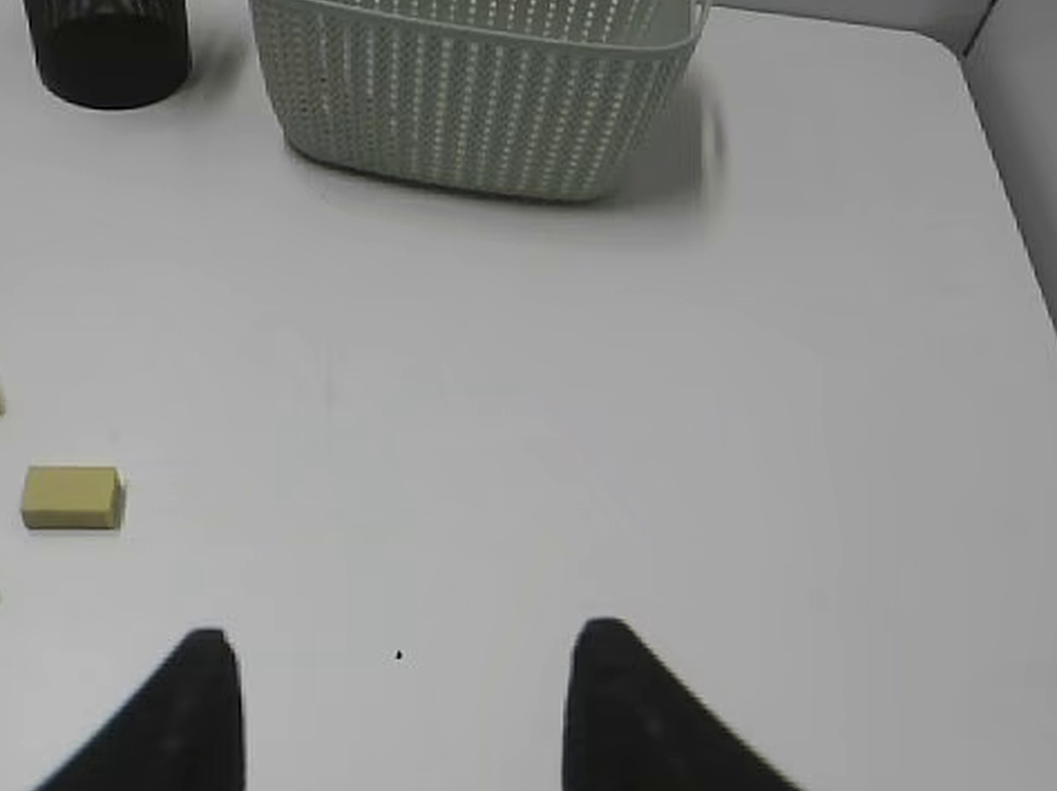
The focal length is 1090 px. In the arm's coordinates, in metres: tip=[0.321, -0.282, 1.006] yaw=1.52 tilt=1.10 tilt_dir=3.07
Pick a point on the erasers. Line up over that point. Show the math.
Erasers: pixel (70, 497)
Going straight down, the gripper lands: below the picture
Gap right in the picture ≈ -0.110 m
Gap up in the picture ≈ 0.185 m
Picture right, in the arm's axes = (cos(yaw), sin(yaw)) = (cos(1.52), sin(1.52)) = (0.051, 0.999)
Picture up, in the arm's axes = (-sin(yaw), cos(yaw)) = (-0.999, 0.051)
Move = gap right · picture right + gap up · picture up = -0.110 · (0.051, 0.999) + 0.185 · (-0.999, 0.051) = (-0.190, -0.100) m
New position = tip + move = (0.321, -0.282) + (-0.190, -0.100) = (0.131, -0.382) m
Length of the move = √((-0.190)² + (-0.100)²) = 0.215 m
Lined up already (within 0.02 m)? 0.215 ≥ 0.02, so no
